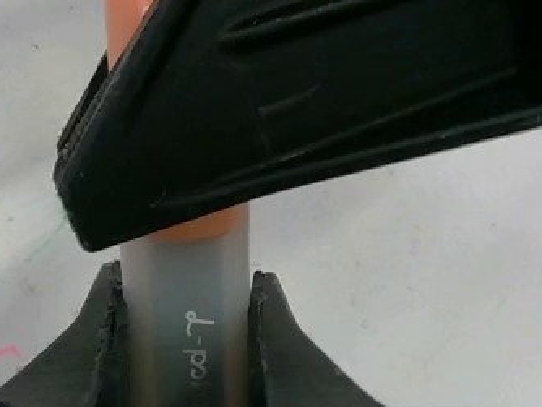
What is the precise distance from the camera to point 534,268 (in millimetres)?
360

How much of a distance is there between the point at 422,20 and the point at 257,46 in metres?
0.024

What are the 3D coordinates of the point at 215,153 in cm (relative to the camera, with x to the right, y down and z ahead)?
(-0.8, -0.7, 9.1)

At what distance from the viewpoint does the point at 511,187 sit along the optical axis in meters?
0.364

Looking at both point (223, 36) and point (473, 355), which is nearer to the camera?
point (223, 36)

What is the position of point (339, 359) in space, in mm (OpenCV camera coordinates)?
(30, 69, 287)

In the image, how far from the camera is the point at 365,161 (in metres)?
0.093

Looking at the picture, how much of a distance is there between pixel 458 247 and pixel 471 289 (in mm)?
23

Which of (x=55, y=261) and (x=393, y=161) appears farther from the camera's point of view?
(x=55, y=261)

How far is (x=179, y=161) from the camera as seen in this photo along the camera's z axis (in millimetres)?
91

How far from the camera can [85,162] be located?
0.089 metres

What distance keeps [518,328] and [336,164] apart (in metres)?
0.288

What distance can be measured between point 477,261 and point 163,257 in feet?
0.868

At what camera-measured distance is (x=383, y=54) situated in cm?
9.1

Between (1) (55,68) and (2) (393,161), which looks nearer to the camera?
(2) (393,161)

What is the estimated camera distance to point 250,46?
87 mm

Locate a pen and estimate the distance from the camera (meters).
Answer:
[184, 389], 0.114 meters

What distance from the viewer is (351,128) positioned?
9.3cm
